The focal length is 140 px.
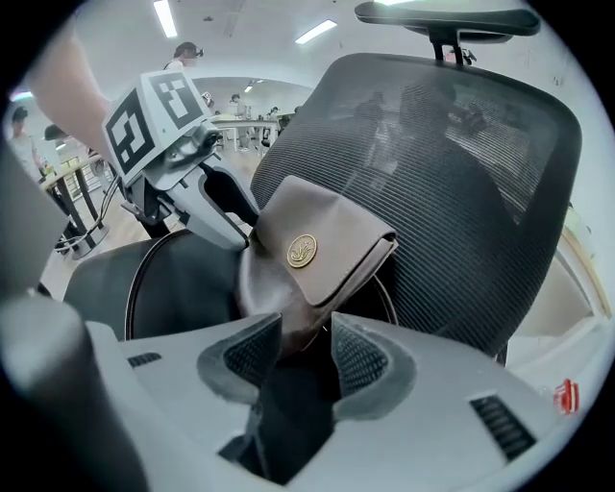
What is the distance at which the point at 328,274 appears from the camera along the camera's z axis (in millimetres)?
119

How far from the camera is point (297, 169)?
214mm

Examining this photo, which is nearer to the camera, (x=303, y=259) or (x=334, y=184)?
(x=303, y=259)

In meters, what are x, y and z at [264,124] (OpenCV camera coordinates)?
(-0.514, -1.462, 1.443)

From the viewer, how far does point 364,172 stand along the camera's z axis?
15.5 centimetres

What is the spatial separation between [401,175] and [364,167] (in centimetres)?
4.4

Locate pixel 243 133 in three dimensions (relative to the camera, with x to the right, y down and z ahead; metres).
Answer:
(-1.803, -3.166, 3.357)

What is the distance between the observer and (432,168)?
0.366 ft

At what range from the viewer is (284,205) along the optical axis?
167 millimetres

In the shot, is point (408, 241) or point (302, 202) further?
point (302, 202)

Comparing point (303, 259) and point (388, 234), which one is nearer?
point (388, 234)

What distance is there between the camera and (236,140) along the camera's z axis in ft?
11.27

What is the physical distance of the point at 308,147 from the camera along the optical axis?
20.8 cm

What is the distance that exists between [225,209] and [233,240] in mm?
67

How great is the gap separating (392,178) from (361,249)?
0.10m

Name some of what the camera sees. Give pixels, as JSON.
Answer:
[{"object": "headrest", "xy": [447, 17]}]

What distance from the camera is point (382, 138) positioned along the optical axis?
0.14 meters

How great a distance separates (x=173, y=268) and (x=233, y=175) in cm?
18.8
